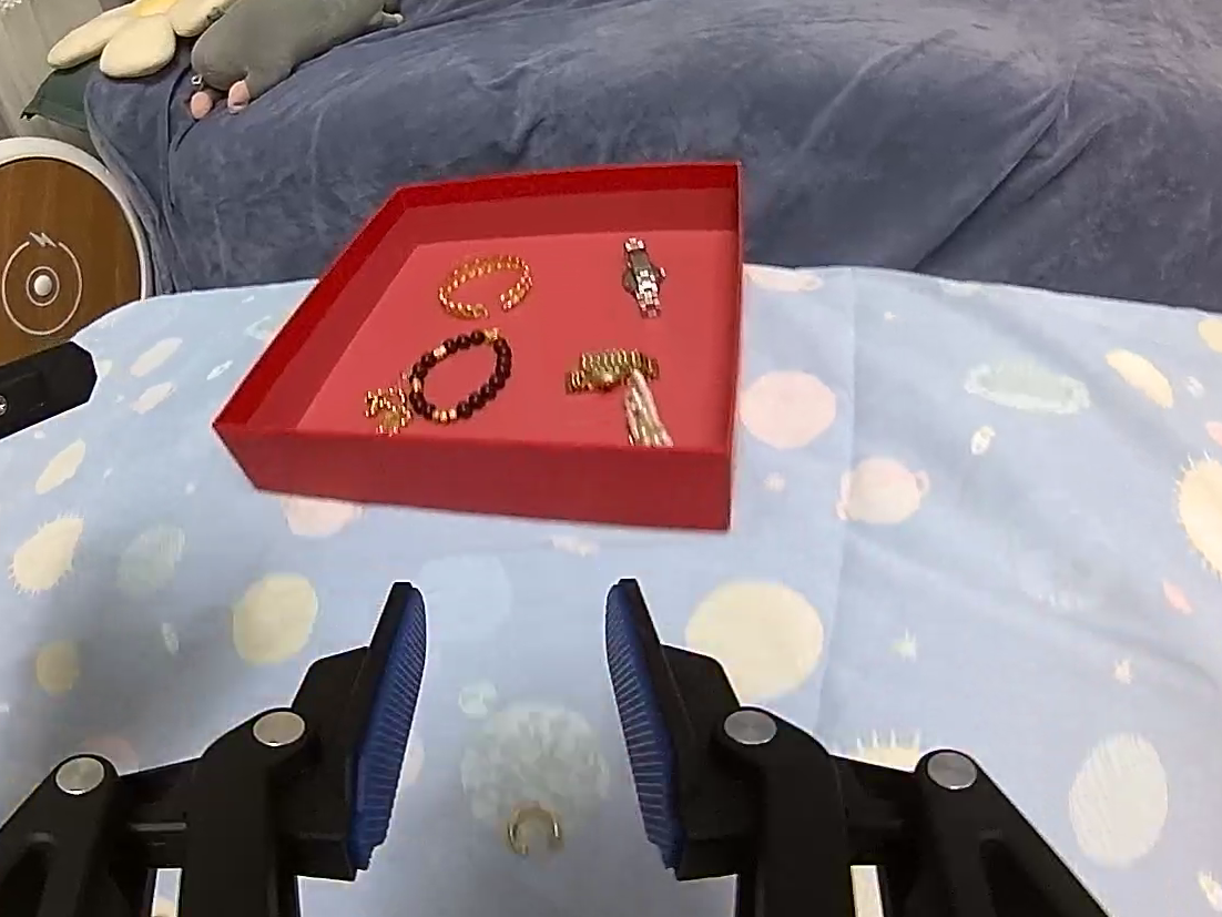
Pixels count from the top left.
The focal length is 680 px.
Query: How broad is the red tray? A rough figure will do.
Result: 0.25 m
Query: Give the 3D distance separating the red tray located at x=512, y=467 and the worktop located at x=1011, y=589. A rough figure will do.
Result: 0.20 m
